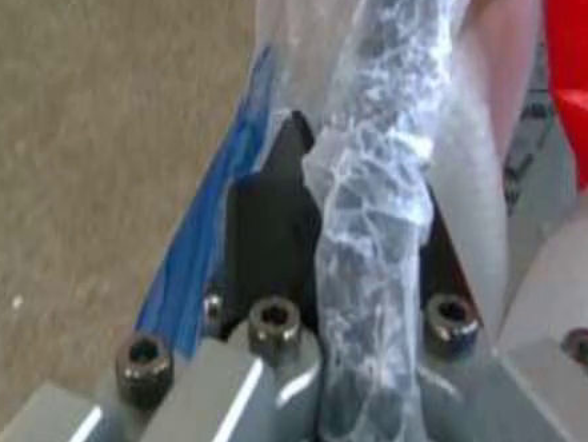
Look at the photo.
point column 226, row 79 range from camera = 55cm
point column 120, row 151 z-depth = 50cm
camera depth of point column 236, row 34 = 58cm
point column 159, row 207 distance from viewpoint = 49cm
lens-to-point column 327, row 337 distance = 11cm
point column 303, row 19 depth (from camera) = 16cm
